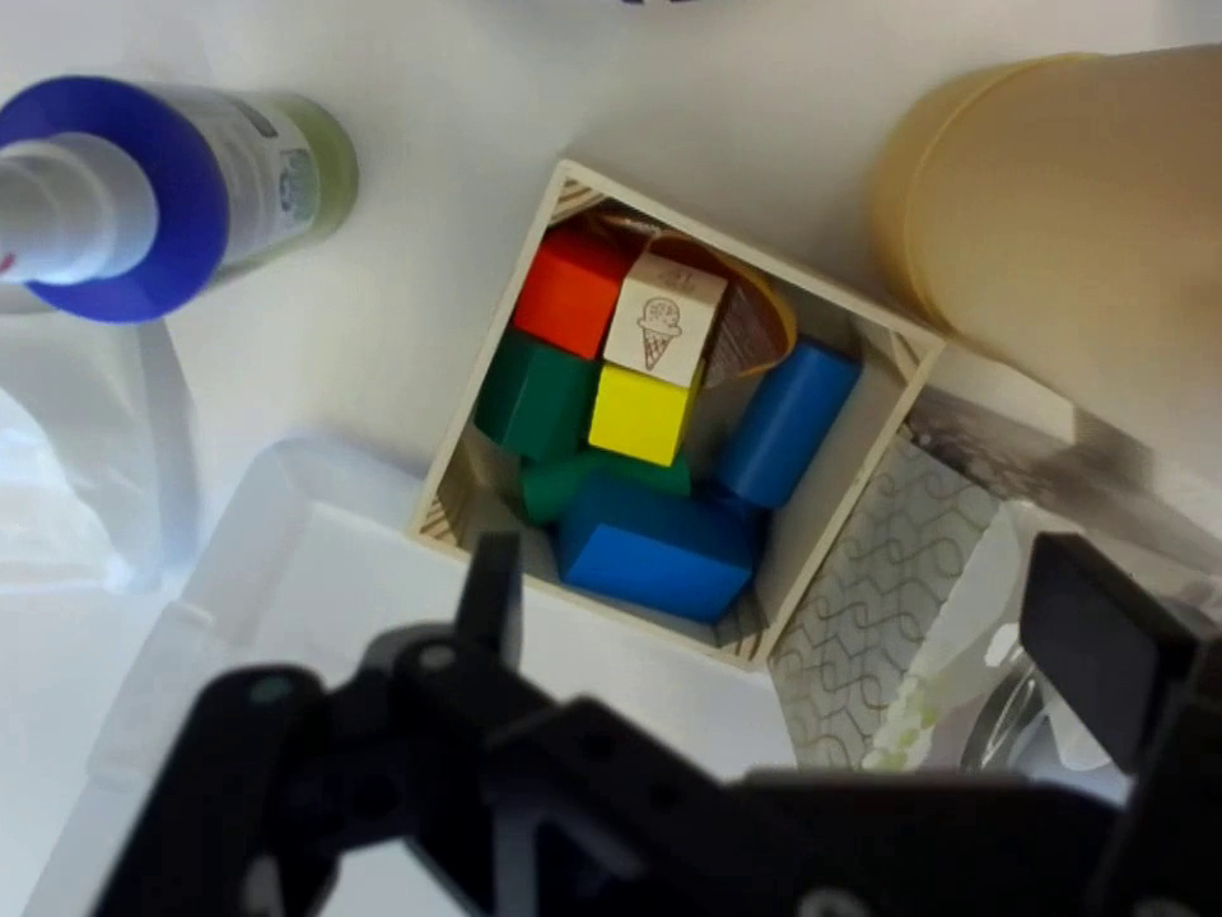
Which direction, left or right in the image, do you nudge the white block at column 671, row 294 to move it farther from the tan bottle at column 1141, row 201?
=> left
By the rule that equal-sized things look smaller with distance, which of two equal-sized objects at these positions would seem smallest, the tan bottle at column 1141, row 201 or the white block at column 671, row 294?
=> the white block
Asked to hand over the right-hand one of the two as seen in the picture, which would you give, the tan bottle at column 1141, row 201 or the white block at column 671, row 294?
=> the tan bottle
